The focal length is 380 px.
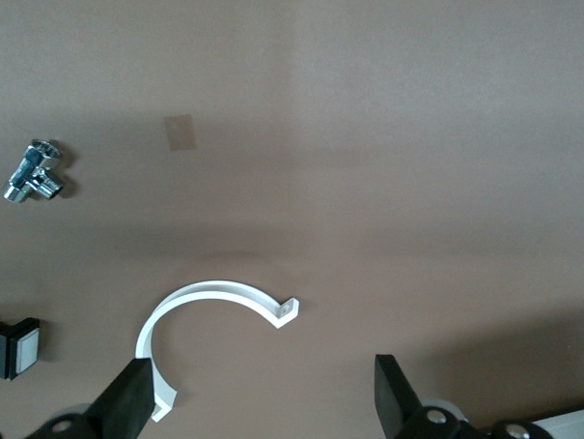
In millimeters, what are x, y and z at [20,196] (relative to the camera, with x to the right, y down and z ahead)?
(-236, -20, 322)

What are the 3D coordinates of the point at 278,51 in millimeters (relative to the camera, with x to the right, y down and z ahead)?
(-11, -138, 308)

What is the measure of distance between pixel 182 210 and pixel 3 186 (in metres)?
0.162

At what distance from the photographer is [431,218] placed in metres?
0.354

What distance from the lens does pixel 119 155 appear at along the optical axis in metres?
0.328

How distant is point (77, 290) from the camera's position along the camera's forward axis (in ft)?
1.197

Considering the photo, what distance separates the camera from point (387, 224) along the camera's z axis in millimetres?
355

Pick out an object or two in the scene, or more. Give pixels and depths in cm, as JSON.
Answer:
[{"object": "chrome fitting", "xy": [35, 170], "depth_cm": 31.6}]

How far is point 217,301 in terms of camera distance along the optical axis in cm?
37.3

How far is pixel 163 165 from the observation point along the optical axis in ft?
1.089

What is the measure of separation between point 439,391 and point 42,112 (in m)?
0.482

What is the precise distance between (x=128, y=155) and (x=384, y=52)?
23.6 centimetres

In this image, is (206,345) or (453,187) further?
(206,345)

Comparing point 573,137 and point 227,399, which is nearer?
point 573,137

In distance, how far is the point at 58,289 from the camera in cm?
36.4

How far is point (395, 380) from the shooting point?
0.126 metres

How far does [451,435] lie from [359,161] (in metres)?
0.265

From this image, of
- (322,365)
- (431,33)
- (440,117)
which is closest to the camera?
(431,33)
